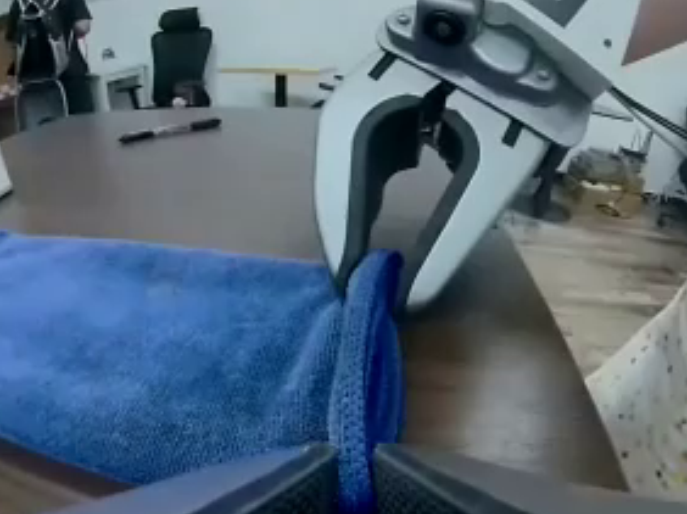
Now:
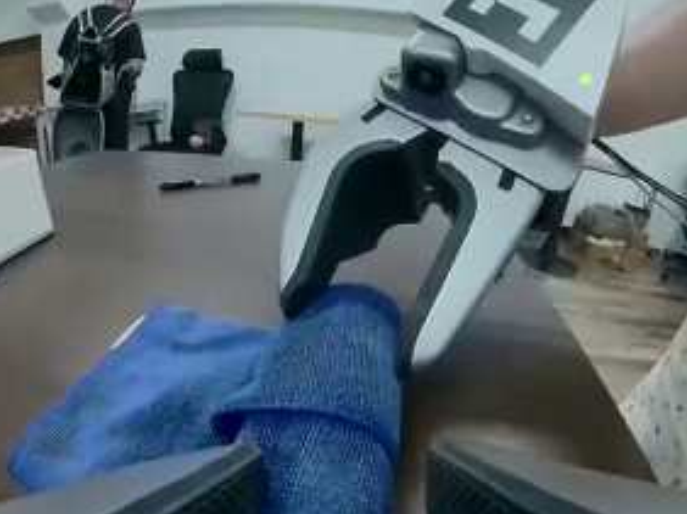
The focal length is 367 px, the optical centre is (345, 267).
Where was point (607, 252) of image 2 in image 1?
[602, 197]
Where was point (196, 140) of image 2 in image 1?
[178, 101]
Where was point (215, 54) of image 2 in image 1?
[192, 13]
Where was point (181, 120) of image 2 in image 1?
[162, 83]
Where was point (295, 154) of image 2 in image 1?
[279, 107]
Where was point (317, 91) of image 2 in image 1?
[298, 42]
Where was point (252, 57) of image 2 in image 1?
[228, 13]
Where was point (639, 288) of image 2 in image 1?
[634, 233]
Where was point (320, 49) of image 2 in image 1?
[299, 0]
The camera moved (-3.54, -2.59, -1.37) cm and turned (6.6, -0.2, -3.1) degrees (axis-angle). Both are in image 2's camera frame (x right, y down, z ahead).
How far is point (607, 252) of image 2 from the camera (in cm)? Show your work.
Match in image 1: (602, 197)
Lens distortion: too large to triangulate
Depth: about 240.7 cm
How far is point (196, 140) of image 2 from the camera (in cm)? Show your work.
Match in image 1: (178, 101)
Lens distortion: too large to triangulate
Depth: about 245.6 cm
